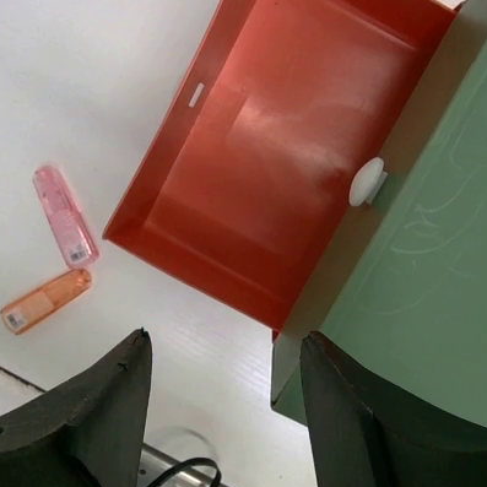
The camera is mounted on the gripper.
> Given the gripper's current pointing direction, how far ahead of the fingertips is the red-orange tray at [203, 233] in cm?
14.4 centimetres.
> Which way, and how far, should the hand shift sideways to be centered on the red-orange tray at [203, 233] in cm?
Left 1.6 centimetres.
